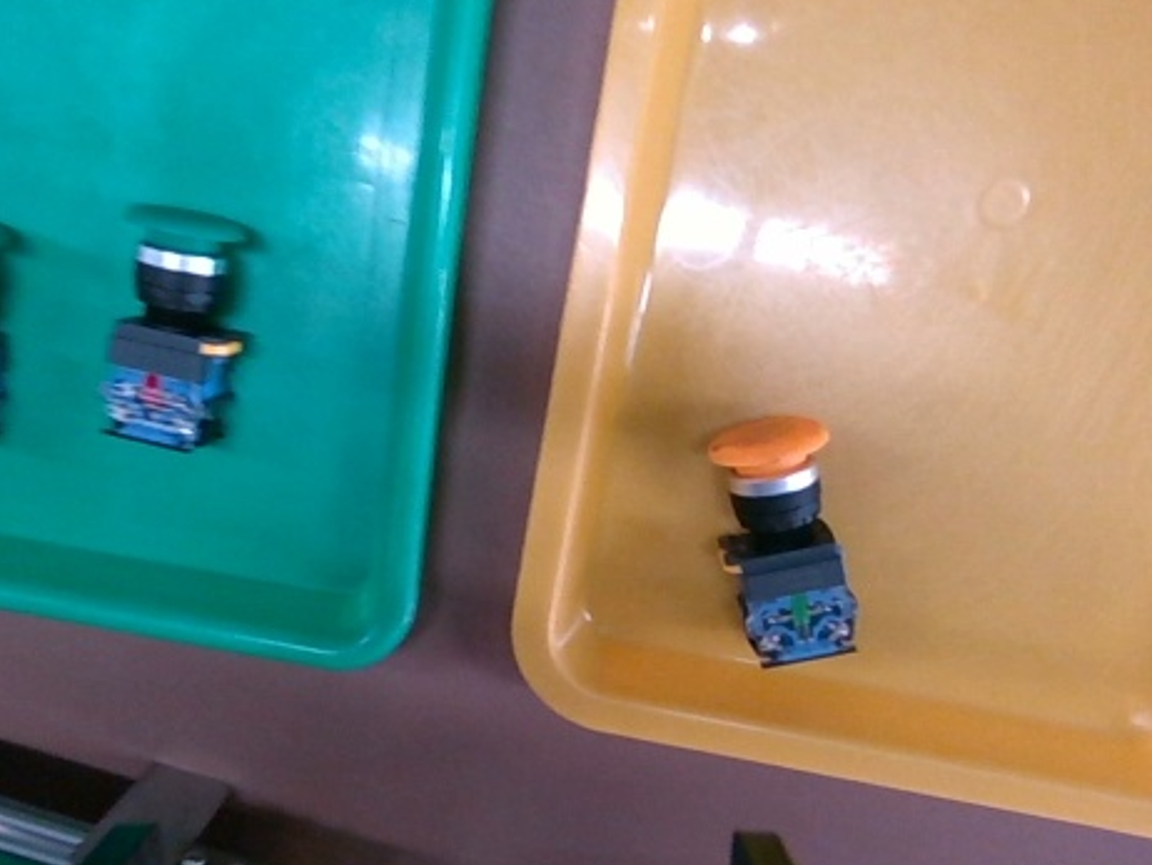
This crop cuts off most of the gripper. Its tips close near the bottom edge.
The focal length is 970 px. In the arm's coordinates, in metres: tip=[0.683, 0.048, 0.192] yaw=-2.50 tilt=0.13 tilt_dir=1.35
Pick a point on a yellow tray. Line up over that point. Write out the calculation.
Yellow tray: pixel (953, 175)
Going straight down, the gripper lands at: (533, 581)
Error right in the picture ≈ 0.136 m
Error up in the picture ≈ 0.130 m
Picture right, in the arm's axes = (cos(yaw), sin(yaw)) = (cos(-2.50), sin(-2.50)) = (-0.801, -0.598)
Picture up, in the arm's axes = (-sin(yaw), cos(yaw)) = (0.598, -0.801)
Move = error right × picture right + error up × picture up = 0.136 × (-0.801, -0.598) + 0.130 × (0.598, -0.801) = (-0.031, -0.185) m
Goal = tip + move = (0.683, 0.048) + (-0.031, -0.185) = (0.652, -0.137) m
Distance to move = √((-0.031)² + (-0.185)²) = 0.188 m
Lined up to begin with (within 0.02 m)? 0.188 ≥ 0.02, so no
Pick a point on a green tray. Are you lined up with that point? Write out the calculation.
Green tray: pixel (33, 66)
Going straight down, the gripper lands at: (533, 581)
Error right in the picture ≈ -0.173 m
Error up in the picture ≈ 0.175 m
Picture right, in the arm's axes = (cos(yaw), sin(yaw)) = (cos(-2.50), sin(-2.50)) = (-0.801, -0.598)
Picture up, in the arm's axes = (-sin(yaw), cos(yaw)) = (0.598, -0.801)
Move = error right × picture right + error up × picture up = -0.173 × (-0.801, -0.598) + 0.175 × (0.598, -0.801) = (0.243, -0.037) m
Goal = tip + move = (0.683, 0.048) + (0.243, -0.037) = (0.926, 0.011) m
Distance to move = √(0.243² + (-0.037)²) = 0.246 m
Lined up (within 0.02 m)? 0.246 ≥ 0.02, so no
